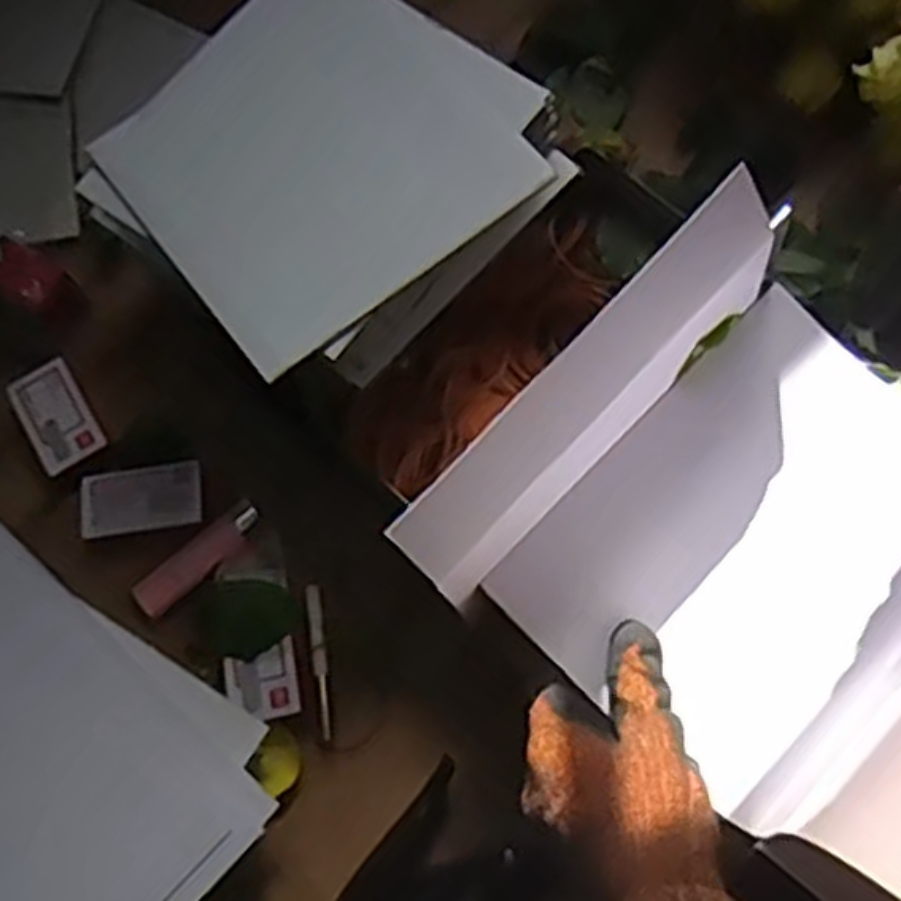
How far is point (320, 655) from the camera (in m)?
0.554
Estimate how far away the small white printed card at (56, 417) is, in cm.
61.0
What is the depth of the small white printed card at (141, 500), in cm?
58.6
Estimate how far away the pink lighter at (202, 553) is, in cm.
57.5
